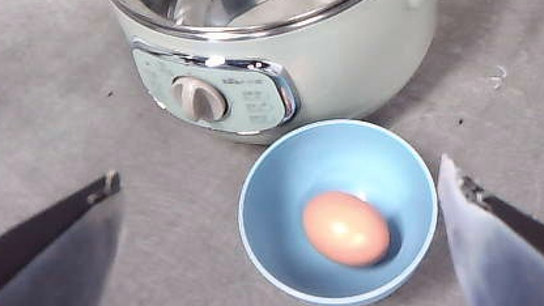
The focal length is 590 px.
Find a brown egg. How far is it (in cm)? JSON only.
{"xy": [347, 229], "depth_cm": 36.3}
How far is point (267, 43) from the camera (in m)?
0.348
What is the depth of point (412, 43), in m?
0.411
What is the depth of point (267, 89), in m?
0.368
